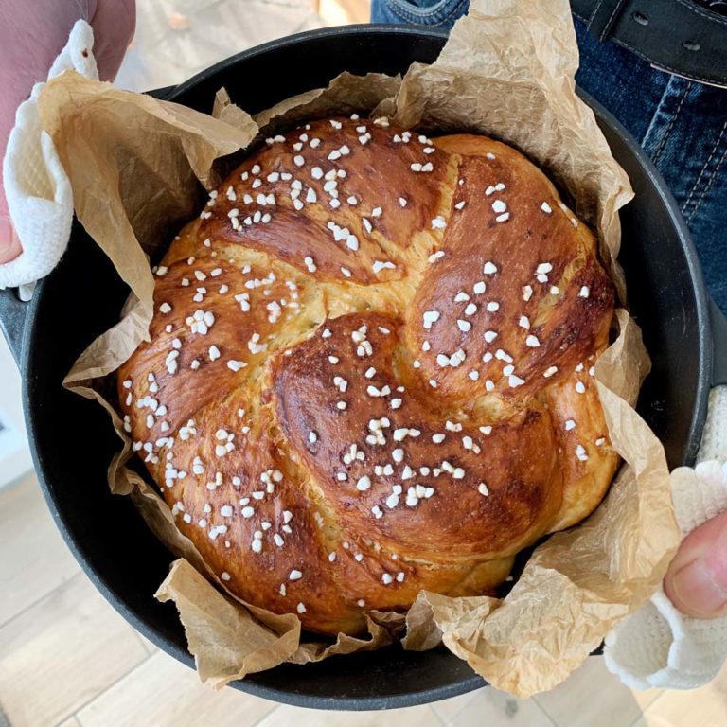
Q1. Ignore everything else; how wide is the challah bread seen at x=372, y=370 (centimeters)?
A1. about 23.0 cm

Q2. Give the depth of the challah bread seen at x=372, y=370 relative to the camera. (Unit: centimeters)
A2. about 49.4 cm

